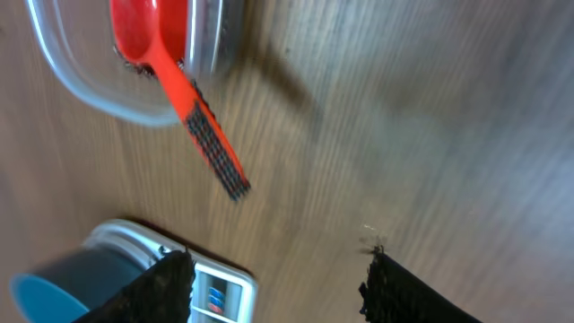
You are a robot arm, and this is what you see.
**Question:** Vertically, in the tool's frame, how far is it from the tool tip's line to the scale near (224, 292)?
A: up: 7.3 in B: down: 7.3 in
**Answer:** B

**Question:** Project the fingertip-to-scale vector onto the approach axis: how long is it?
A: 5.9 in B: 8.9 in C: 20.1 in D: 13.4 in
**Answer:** A

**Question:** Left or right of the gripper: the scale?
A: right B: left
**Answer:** B

